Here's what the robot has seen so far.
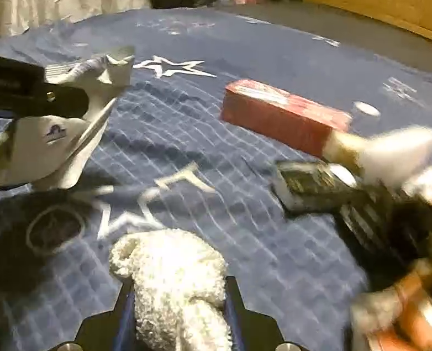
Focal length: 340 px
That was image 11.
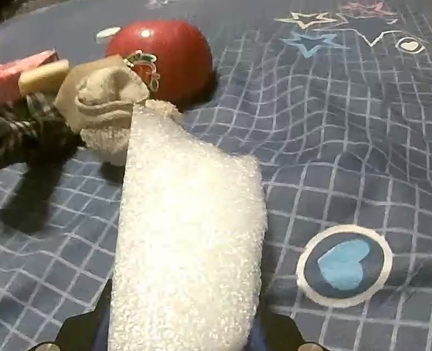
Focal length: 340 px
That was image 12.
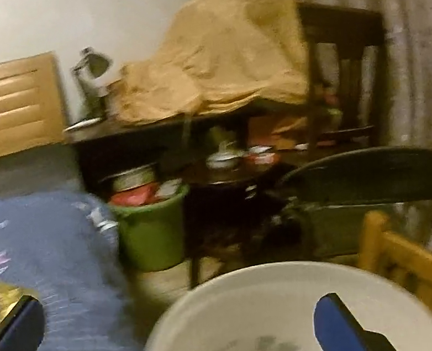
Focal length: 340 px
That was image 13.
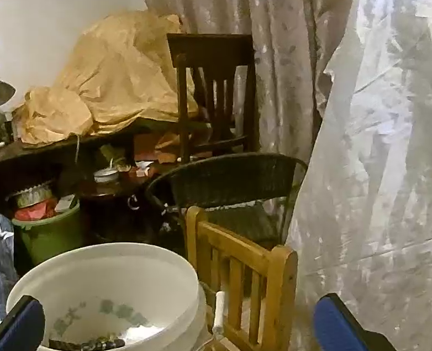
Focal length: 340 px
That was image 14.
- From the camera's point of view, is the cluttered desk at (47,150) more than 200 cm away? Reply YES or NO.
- NO.
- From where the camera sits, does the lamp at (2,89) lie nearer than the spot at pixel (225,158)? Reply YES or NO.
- NO.
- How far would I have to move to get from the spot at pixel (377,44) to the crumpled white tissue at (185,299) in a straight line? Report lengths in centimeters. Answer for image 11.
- About 121.3 cm.
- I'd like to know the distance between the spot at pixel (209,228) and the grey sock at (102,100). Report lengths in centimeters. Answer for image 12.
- That's roughly 9.9 cm.
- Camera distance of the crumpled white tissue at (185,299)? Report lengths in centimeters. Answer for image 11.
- Approximately 10.3 cm.
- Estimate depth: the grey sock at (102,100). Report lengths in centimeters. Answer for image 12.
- Depth: 16.8 cm.
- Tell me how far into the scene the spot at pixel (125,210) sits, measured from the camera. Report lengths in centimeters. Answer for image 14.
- Depth: 143.9 cm.
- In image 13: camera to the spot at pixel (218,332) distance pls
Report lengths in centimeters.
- Maybe 33.5 cm.
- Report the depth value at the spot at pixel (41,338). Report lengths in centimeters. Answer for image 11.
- I'd estimate 14.9 cm.
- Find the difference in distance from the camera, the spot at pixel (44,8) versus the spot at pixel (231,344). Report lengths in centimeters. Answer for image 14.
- The gap is 119.3 cm.
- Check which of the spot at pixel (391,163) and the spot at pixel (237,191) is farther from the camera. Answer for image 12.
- I'd go with the spot at pixel (391,163).
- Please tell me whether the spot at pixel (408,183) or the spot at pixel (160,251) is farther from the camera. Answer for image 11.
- The spot at pixel (408,183) is the more distant one.
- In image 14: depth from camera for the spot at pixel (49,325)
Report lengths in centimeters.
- It's roughly 42.1 cm from the lens.
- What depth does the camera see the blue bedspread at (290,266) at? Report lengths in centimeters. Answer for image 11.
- Around 21.1 cm.
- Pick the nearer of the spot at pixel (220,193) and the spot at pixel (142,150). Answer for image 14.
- It's the spot at pixel (220,193).
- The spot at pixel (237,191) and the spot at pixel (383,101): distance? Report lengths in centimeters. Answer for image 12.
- Approximately 13.5 cm.
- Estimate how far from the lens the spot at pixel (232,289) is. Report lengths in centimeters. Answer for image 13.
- Depth: 33.4 cm.
